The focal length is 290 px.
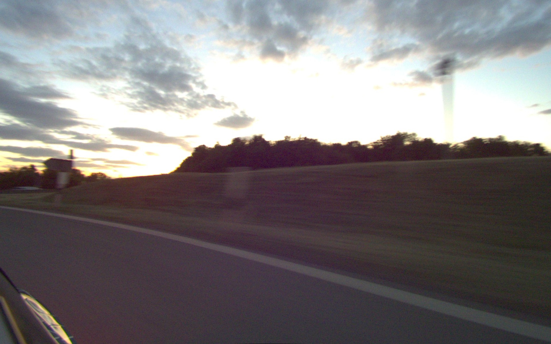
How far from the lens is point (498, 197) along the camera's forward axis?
7.27 metres

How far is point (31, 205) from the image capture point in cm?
1493

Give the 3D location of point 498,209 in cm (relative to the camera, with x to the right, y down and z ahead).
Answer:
(538, 89, 679)

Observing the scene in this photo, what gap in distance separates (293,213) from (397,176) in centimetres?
392

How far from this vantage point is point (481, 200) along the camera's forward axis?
24.0ft

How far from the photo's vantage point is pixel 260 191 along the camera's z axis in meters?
11.4

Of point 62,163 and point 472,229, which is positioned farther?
point 62,163

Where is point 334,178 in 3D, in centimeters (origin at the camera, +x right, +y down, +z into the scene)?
(242, 28, 1094)

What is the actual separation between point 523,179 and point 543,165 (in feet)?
3.36

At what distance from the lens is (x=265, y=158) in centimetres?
7489

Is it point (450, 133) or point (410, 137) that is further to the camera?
point (410, 137)

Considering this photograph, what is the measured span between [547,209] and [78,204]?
18268mm

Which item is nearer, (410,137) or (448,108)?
(448,108)

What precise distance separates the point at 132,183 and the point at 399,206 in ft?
45.3

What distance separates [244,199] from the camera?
11.0 meters

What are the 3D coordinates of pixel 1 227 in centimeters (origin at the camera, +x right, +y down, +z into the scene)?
(-787, 161, 835)

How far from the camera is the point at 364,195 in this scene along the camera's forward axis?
9.30 metres

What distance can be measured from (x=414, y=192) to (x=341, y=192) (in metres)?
2.23

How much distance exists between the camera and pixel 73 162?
1025 inches

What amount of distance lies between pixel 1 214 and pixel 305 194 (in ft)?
39.9

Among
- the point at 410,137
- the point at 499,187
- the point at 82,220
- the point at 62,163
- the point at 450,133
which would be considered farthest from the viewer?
the point at 410,137

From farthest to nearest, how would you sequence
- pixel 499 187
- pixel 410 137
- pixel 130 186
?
pixel 410 137
pixel 130 186
pixel 499 187

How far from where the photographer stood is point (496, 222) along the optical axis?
20.7ft
